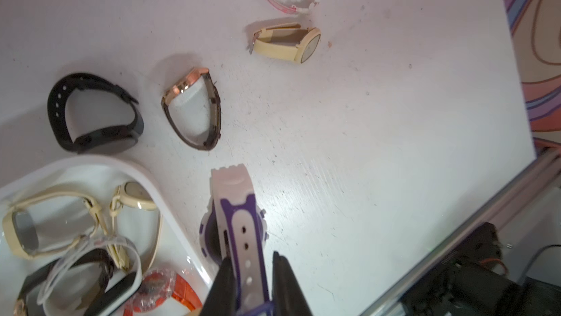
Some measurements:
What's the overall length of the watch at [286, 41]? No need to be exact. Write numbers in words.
seven centimetres

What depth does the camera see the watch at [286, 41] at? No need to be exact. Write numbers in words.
twenty-four centimetres

